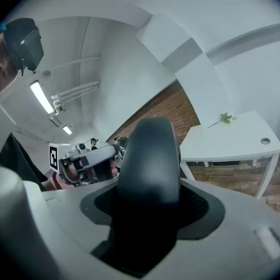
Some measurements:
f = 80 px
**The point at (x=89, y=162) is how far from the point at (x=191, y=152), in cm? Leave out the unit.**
70.7

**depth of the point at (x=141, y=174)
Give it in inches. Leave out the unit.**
2.8

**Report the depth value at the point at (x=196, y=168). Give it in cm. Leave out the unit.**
119.9

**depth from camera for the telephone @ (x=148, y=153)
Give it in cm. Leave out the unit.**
8.0

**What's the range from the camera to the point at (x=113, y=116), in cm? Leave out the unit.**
239.9

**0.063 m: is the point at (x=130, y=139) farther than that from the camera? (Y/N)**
Y

